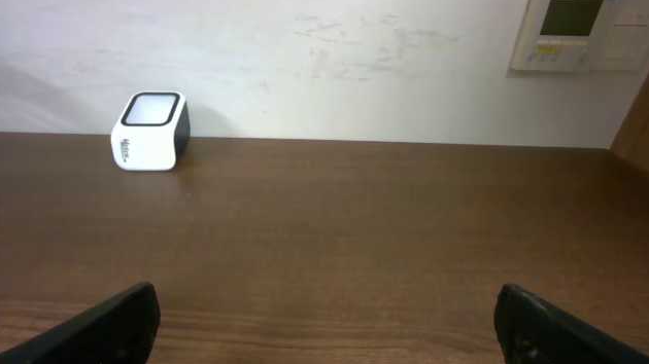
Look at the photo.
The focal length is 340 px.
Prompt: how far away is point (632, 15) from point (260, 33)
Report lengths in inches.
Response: about 23.1 inches

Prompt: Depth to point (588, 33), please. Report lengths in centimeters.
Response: about 53.6 centimeters

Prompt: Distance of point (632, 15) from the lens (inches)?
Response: about 20.6 inches

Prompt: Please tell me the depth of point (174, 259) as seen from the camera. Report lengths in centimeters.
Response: about 34.2 centimeters

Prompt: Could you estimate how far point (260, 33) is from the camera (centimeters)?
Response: about 53.5 centimeters

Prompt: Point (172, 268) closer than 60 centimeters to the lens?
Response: yes

